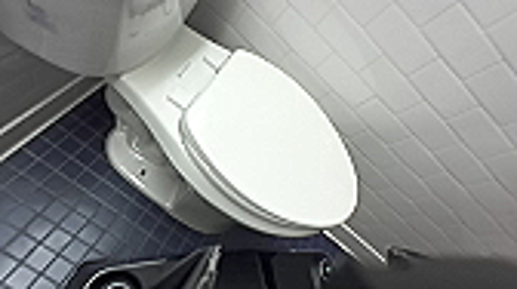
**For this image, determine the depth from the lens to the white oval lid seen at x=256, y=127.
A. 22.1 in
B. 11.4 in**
A. 22.1 in

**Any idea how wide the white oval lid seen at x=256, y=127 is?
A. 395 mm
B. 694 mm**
A. 395 mm

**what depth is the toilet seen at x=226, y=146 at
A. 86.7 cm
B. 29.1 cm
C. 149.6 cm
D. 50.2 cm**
D. 50.2 cm

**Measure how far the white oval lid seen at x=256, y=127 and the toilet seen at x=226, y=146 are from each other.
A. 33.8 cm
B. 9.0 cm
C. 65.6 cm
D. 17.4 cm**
B. 9.0 cm

